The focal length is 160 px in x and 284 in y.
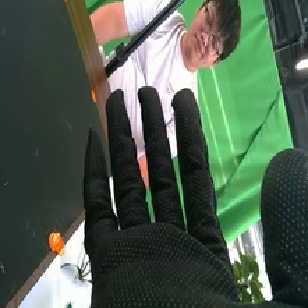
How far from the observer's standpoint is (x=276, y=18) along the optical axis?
2.016 meters

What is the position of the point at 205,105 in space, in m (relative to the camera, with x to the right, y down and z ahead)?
(0.436, -0.232, 1.325)

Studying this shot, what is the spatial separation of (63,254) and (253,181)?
4.798ft

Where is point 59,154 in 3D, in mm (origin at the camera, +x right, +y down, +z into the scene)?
(-140, 0, 232)

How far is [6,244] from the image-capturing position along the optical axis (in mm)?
145

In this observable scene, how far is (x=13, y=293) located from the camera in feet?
0.463

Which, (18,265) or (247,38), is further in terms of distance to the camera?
(247,38)

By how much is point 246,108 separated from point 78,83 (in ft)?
4.330

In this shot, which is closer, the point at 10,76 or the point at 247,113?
the point at 10,76

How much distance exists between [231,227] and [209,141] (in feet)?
1.536

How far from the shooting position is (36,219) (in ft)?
0.581

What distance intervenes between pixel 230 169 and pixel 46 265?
1.382m

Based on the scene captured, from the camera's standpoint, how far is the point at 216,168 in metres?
1.342

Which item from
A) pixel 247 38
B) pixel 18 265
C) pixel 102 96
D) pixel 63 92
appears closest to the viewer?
pixel 18 265

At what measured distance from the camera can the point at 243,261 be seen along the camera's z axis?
2303 mm

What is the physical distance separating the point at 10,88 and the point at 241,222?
153.6 centimetres

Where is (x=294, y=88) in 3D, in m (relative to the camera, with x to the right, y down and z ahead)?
(1.829, -0.479, 2.014)

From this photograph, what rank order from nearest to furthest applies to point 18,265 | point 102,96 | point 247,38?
point 18,265 → point 102,96 → point 247,38

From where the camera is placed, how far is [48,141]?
0.218 meters

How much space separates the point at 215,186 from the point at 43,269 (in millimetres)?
1350

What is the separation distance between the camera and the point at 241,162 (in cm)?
130.3

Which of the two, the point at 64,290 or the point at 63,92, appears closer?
the point at 64,290

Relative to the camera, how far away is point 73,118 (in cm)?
28.3
